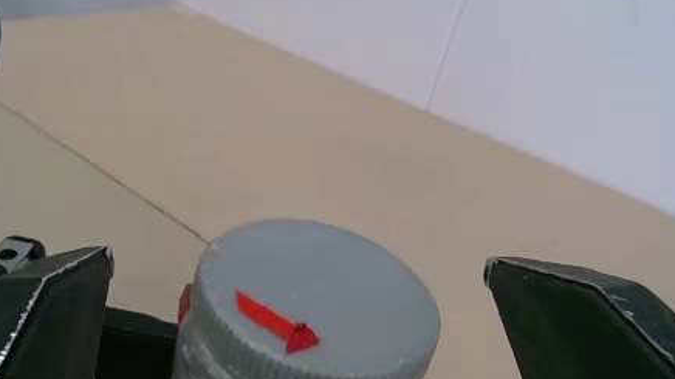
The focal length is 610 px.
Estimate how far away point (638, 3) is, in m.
0.559
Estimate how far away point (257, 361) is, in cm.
11.2
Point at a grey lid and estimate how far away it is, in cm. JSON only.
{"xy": [378, 320], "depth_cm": 12.4}
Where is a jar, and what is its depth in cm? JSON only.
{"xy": [310, 336], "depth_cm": 11.7}
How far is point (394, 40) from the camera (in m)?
0.708
